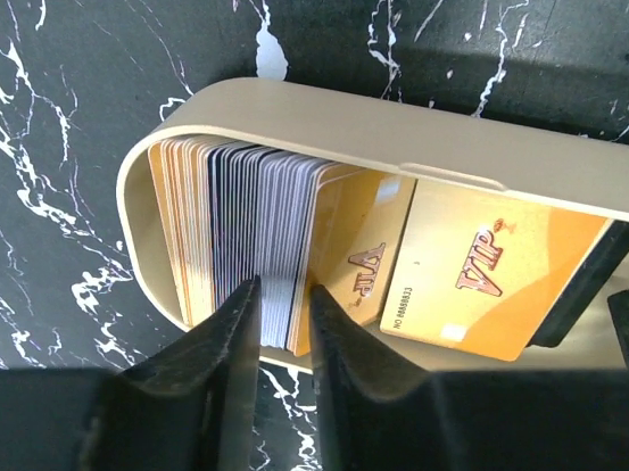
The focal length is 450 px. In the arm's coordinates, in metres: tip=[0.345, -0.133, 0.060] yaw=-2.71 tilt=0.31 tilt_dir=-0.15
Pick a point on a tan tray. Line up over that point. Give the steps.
Tan tray: pixel (569, 172)
Where the gripper would land: (284, 289)
Error right in the picture ≈ 0.070 m
Error up in the picture ≈ 0.051 m
Picture right, in the arm's axes = (cos(yaw), sin(yaw)) = (cos(-2.71), sin(-2.71)) = (-0.908, -0.418)
Picture up, in the arm's axes = (-sin(yaw), cos(yaw)) = (0.418, -0.908)
Move = error right * picture right + error up * picture up = 0.070 * (-0.908, -0.418) + 0.051 * (0.418, -0.908) = (-0.042, -0.076) m
Target = tip + move = (0.345, -0.133) + (-0.042, -0.076) = (0.303, -0.209) m
Length of the move = sqrt((-0.042)^2 + (-0.076)^2) = 0.087 m
Lined up to begin with (within 0.02 m)? 0.087 >= 0.02, so no
